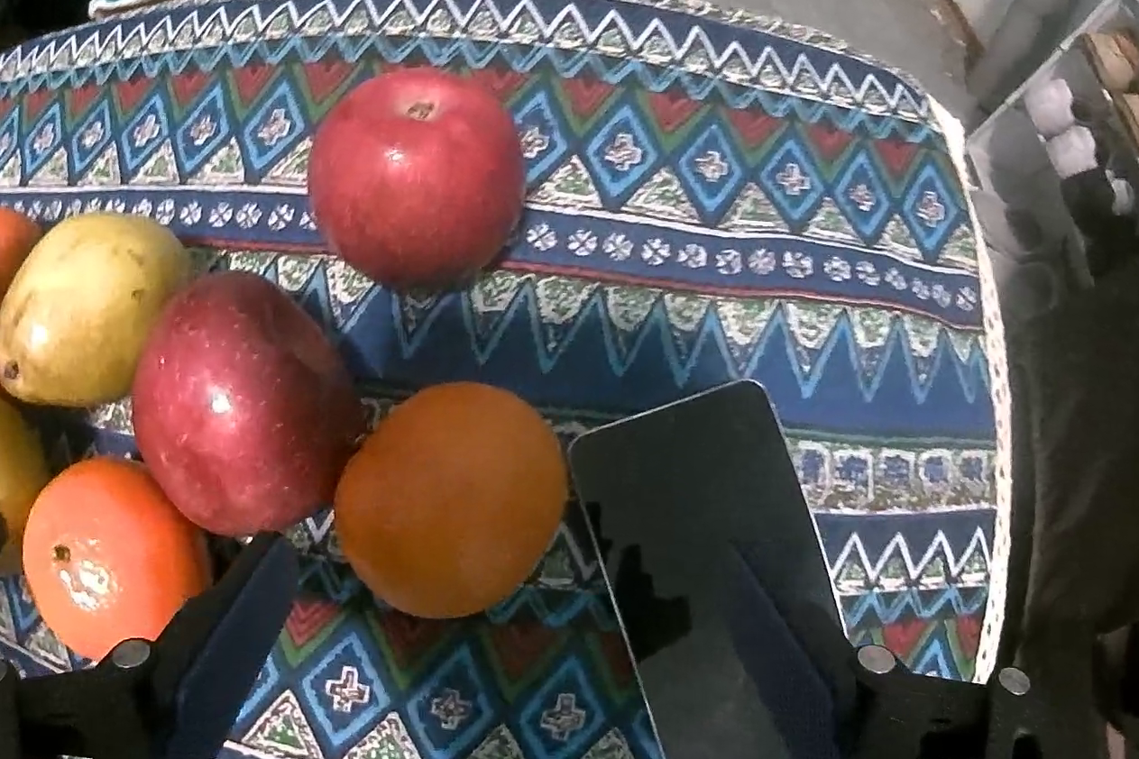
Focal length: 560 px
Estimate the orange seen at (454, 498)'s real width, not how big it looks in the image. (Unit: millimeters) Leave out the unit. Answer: 50
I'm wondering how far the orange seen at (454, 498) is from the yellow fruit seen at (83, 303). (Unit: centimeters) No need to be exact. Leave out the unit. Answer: 12
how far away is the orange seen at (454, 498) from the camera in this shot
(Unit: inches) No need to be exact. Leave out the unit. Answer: 5
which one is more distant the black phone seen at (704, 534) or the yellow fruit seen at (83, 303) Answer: black phone
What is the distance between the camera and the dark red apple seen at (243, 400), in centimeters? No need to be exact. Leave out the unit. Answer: 12
